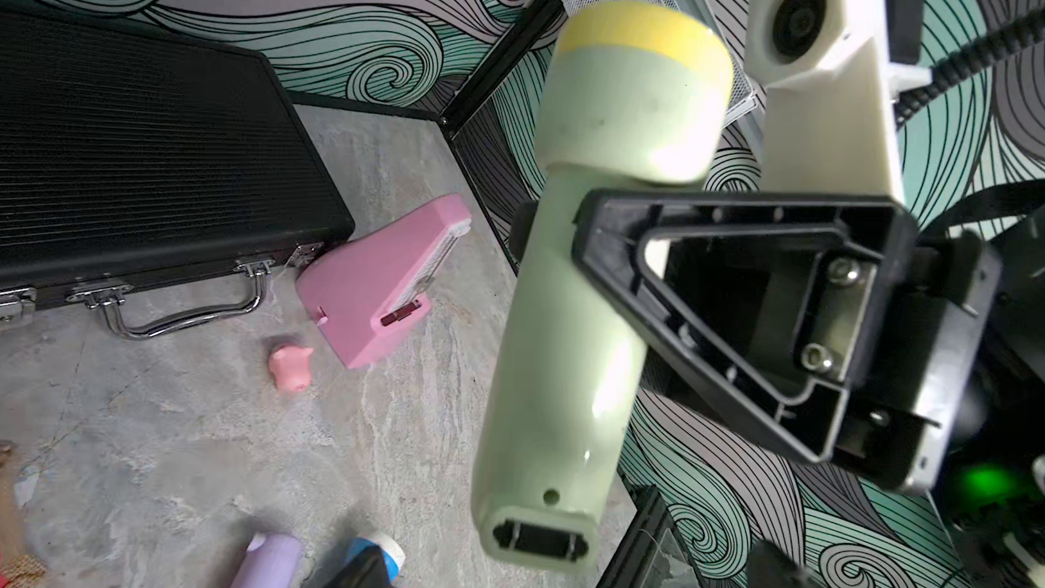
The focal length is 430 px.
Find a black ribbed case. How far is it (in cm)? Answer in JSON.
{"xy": [126, 171], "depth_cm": 33.1}
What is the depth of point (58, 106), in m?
0.317
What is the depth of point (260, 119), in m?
0.427
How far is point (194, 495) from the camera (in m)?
0.333
